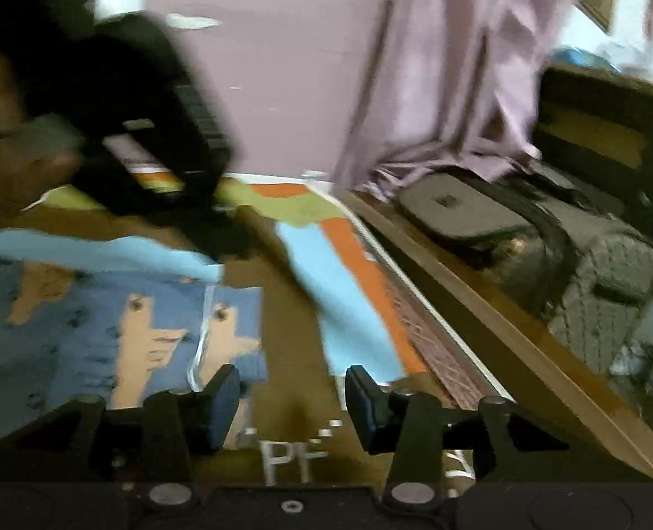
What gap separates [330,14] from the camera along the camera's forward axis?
0.526m

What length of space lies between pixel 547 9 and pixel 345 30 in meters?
0.348

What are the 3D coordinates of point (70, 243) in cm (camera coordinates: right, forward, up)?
(-21.5, 29.8, 2.0)

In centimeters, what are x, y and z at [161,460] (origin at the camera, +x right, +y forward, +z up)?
(-2.8, 6.0, -3.4)

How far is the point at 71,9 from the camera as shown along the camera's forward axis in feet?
0.357

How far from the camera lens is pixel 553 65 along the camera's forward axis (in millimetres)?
566

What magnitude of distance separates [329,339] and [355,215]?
30.3cm

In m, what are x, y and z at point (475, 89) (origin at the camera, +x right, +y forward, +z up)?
(0.210, 0.505, 0.242)

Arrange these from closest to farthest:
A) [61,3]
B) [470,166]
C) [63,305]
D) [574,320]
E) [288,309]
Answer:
[61,3] → [63,305] → [288,309] → [574,320] → [470,166]

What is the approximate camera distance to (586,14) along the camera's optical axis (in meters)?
0.665

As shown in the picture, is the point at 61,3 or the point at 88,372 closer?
the point at 61,3

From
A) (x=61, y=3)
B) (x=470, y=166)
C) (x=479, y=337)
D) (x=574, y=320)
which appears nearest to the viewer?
(x=61, y=3)

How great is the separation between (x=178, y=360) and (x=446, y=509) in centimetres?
19.0

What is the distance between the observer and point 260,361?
0.240m

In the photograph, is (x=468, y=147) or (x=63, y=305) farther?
(x=468, y=147)

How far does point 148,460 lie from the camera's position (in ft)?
0.195

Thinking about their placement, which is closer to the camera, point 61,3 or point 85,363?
point 61,3

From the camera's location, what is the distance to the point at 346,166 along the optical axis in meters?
0.620

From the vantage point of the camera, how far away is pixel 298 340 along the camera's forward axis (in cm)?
26.6

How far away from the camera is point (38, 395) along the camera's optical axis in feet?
0.533

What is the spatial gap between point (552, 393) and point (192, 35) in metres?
0.575

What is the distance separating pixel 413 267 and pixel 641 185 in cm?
38.4

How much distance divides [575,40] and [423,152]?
525mm
